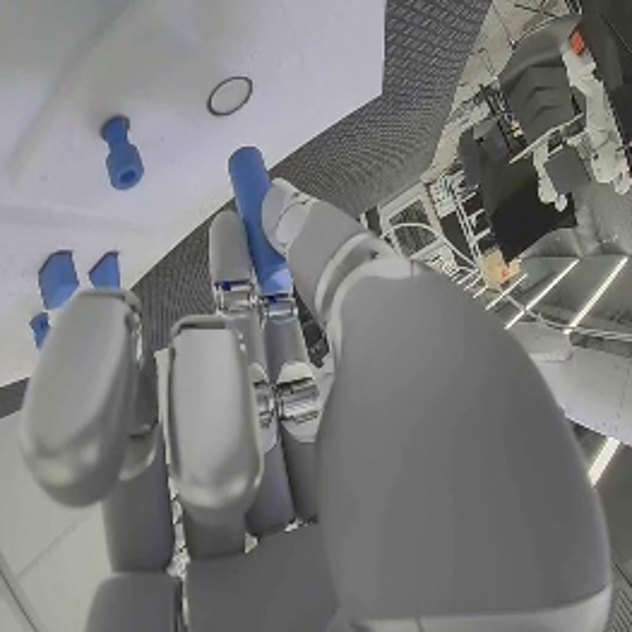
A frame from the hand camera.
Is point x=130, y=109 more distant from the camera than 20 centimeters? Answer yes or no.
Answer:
No.
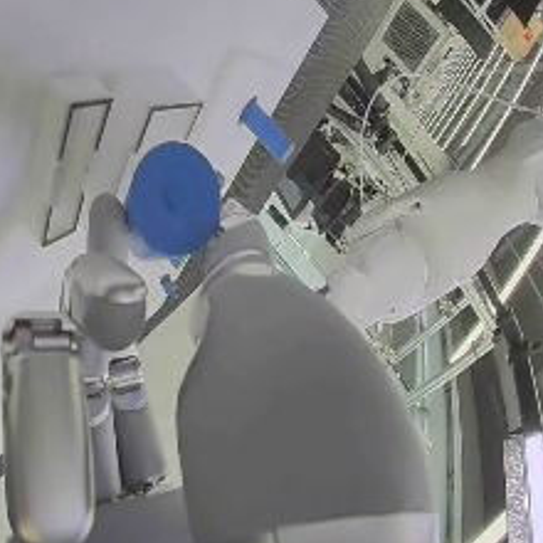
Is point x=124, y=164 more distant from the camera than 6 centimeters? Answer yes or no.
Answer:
Yes.
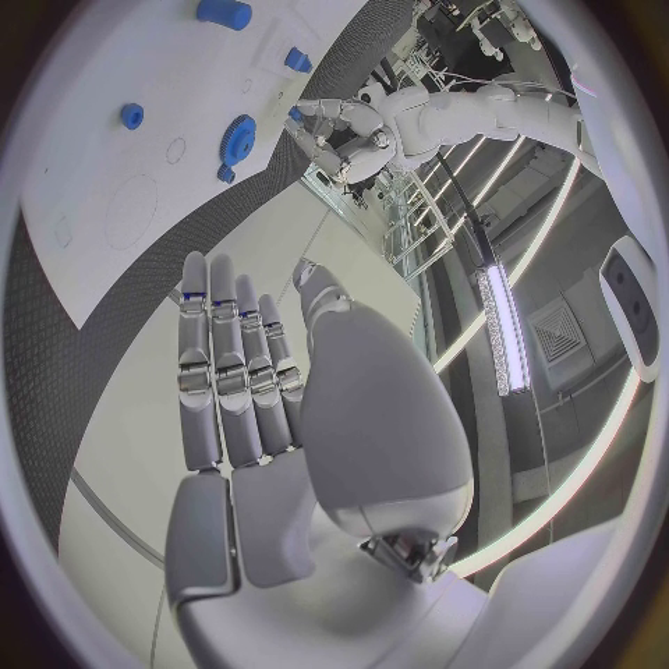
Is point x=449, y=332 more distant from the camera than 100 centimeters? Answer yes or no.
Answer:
Yes.
